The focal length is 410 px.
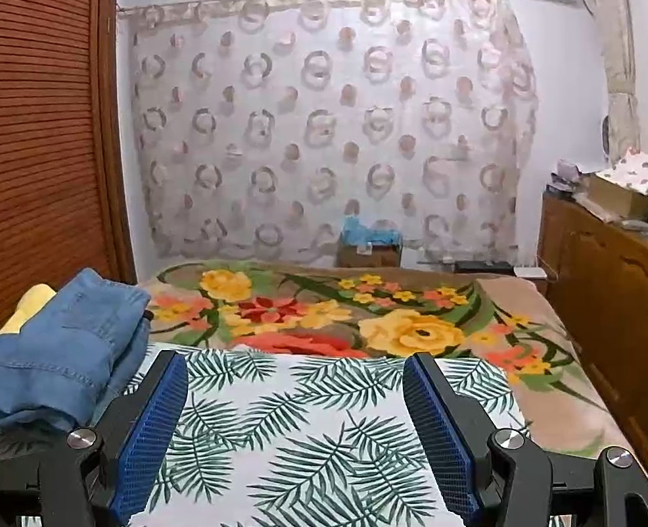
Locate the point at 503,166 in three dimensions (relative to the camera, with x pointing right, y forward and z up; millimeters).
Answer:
(898, 1910, 474)

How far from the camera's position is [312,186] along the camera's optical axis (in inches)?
82.04

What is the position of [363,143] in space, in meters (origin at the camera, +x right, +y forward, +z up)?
(0.197, 1.989, 0.585)

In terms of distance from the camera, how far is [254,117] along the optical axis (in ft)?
6.62

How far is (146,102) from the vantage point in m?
2.06

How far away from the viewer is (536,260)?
79.12 inches

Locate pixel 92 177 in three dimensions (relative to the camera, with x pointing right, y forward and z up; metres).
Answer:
(-0.620, 0.992, 0.234)

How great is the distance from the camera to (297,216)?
2137 millimetres

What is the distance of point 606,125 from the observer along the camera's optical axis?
1745mm

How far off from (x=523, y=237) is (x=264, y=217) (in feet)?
4.43

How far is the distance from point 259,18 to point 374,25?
580 millimetres

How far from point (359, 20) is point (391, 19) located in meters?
0.16

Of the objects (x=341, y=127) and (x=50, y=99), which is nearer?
(x=50, y=99)

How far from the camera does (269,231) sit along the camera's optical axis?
7.151ft

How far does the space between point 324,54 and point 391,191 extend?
75.8cm

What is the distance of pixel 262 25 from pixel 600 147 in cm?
184.4

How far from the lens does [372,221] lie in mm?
2090

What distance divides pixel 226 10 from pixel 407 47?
0.95 meters

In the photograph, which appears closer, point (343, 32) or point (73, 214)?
point (73, 214)

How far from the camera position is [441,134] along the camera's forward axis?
6.308 ft

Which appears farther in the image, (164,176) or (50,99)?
(164,176)
